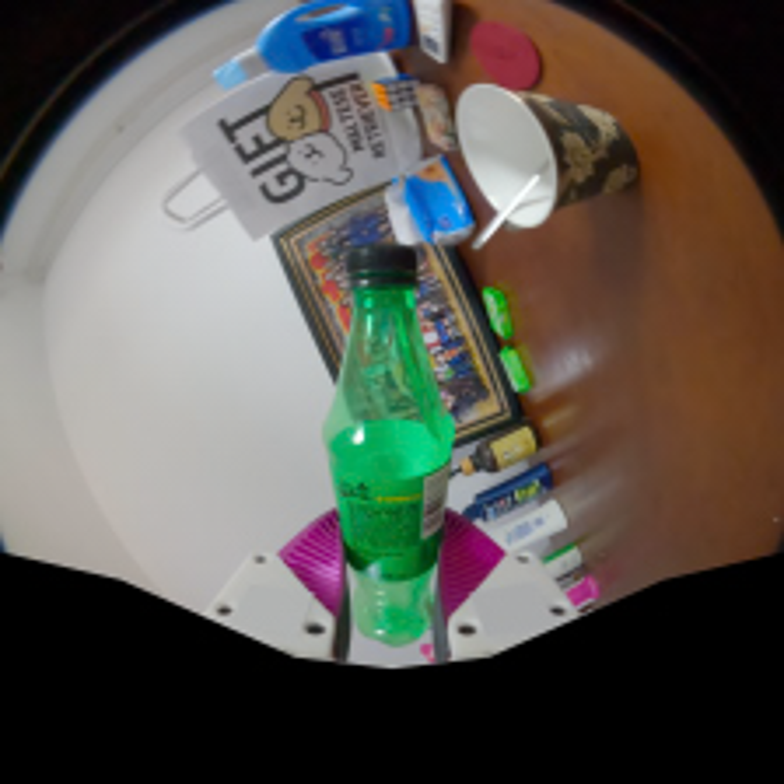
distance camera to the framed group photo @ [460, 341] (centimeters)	61.2
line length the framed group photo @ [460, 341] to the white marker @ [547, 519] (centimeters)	43.2
